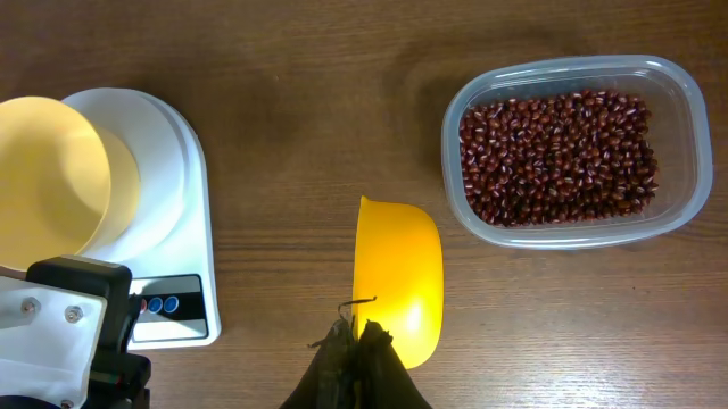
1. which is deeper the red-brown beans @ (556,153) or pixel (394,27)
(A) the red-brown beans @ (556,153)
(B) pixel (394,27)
B
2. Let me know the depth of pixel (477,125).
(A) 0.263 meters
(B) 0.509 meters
A
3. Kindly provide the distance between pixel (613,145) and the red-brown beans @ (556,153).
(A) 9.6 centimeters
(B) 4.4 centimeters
B
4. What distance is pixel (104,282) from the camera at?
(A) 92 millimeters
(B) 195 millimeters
B
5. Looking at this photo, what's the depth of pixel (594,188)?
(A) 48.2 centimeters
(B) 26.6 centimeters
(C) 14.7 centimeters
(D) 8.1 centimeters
B
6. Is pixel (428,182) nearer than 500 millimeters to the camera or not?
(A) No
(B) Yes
B
